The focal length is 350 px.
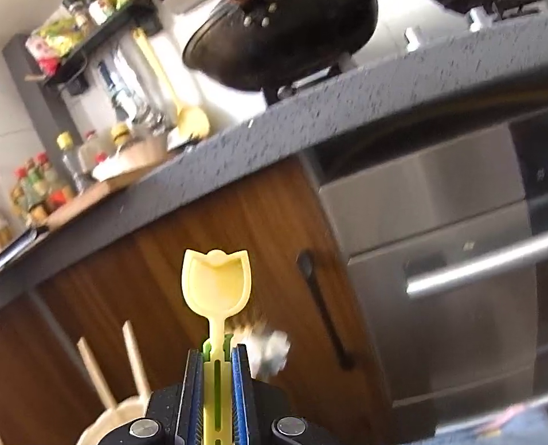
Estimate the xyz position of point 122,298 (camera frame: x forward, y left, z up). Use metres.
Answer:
(0.436, 0.202, -0.100)

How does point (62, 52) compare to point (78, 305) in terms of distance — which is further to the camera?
point (62, 52)

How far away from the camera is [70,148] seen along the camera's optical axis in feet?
2.588

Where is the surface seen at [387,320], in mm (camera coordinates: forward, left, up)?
(360, -126, -102)

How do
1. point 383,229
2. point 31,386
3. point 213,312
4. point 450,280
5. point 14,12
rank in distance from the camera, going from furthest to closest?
point 14,12, point 31,386, point 383,229, point 450,280, point 213,312

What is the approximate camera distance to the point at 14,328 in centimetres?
42.3

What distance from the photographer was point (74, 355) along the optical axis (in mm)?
505

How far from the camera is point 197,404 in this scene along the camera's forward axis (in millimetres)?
84

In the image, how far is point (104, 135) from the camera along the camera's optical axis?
94.9 centimetres

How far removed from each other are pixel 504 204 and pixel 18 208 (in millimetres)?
1040

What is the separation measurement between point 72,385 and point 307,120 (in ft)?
1.791

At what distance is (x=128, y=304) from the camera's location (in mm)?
437

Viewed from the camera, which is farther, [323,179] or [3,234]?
[3,234]

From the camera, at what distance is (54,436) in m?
0.403

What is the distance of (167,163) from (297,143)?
5.08 inches

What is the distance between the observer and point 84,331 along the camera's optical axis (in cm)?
48.2

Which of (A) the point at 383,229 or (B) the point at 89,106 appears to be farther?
(B) the point at 89,106

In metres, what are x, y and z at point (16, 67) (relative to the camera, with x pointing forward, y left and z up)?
(0.876, 0.825, 0.567)

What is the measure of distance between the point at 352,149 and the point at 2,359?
55.4 cm

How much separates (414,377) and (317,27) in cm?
47.0

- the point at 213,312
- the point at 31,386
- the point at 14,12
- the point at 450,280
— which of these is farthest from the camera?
the point at 14,12

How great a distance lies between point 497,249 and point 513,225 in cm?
4.6

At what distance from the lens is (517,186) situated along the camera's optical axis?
0.931ft
